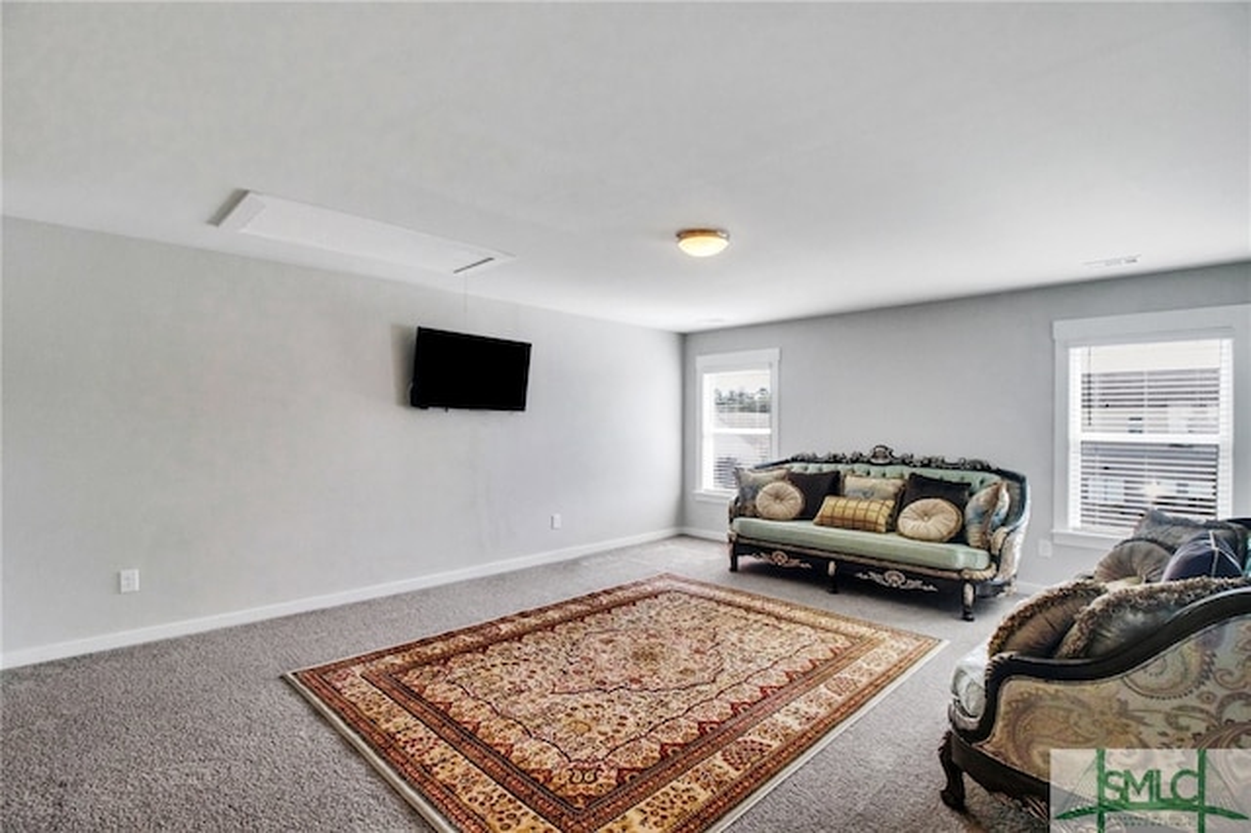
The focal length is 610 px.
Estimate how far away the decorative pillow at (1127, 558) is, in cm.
298.0
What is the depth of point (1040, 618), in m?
1.825
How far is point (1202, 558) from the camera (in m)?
2.124
